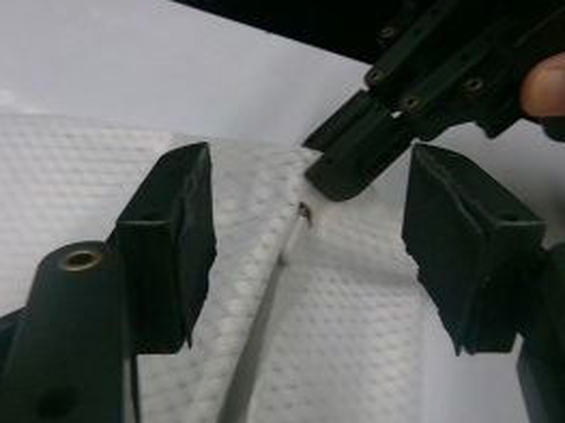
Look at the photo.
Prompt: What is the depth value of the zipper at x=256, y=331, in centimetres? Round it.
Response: 19

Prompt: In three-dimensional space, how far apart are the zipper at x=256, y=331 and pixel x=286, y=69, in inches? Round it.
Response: 8

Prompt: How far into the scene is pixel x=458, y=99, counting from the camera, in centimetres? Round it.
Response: 17

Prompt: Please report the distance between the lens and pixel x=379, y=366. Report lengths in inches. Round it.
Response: 8

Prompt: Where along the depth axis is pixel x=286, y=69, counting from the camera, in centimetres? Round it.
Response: 33

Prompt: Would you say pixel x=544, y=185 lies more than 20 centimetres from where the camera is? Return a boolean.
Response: True

